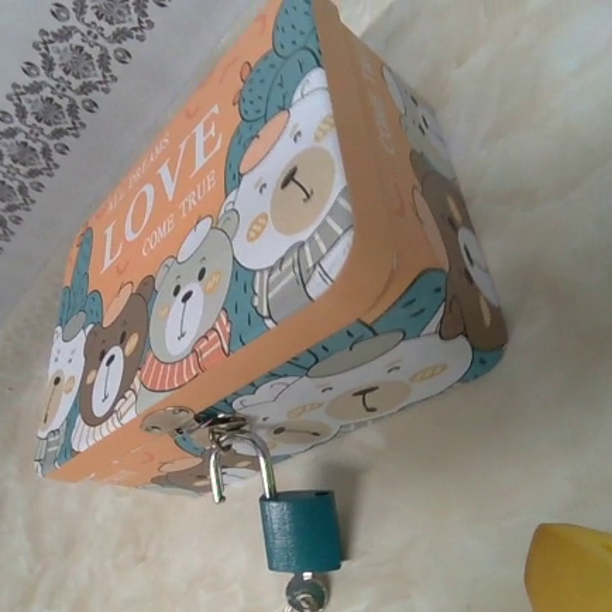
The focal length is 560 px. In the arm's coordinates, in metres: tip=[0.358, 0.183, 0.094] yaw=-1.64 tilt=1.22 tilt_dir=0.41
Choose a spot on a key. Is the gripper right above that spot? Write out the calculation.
Key: at (302, 609)
Spot straight below the gripper: (515, 589)
Offset right in the image ≈ -0.073 m
Offset up in the image ≈ 0.001 m
Image right, in the arm's axes = (cos(yaw), sin(yaw)) = (cos(-1.64), sin(-1.64)) = (-0.069, -0.998)
Image up, in the arm's axes = (-sin(yaw), cos(yaw)) = (0.998, -0.069)
Move = offset right × image right + offset up × image up = -0.073 × (-0.069, -0.998) + 0.001 × (0.998, -0.069) = (0.006, 0.073) m
New position = tip + move = (0.358, 0.183) + (0.006, 0.073) = (0.364, 0.256) m
Length of the move = √(0.006² + 0.073²) = 0.073 m
Lined up (within 0.02 m)? 0.073 ≥ 0.02, so no
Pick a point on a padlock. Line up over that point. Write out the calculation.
Padlock: at (298, 529)
Spot straight below the gripper: (515, 589)
Offset right in the image ≈ -0.057 m
Offset up in the image ≈ 0.022 m
Image right, in the arm's axes = (cos(yaw), sin(yaw)) = (cos(-1.64), sin(-1.64)) = (-0.069, -0.998)
Image up, in the arm's axes = (-sin(yaw), cos(yaw)) = (0.998, -0.069)
Move = offset right × image right + offset up × image up = -0.057 × (-0.069, -0.998) + 0.022 × (0.998, -0.069) = (0.026, 0.055) m
New position = tip + move = (0.358, 0.183) + (0.026, 0.055) = (0.384, 0.238) m
Length of the move = √(0.026² + 0.055²) = 0.061 m
Lined up to begin with (within 0.02 m)? 0.061 ≥ 0.02, so no
